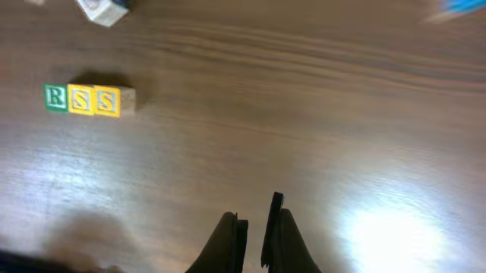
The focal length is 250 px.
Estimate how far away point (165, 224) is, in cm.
31.8
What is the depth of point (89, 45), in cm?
28.3
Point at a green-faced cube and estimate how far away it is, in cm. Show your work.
Location: (55, 90)
Edges: (55, 85), (55, 111)
Span in the image = 111 − 85 = 26 px
Physical span ≈ 2.8 cm
Distance = focal length × physical span ÷ span in the image = 250 × 2.8 ÷ 26 = 26.9 cm
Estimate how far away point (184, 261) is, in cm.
32.5
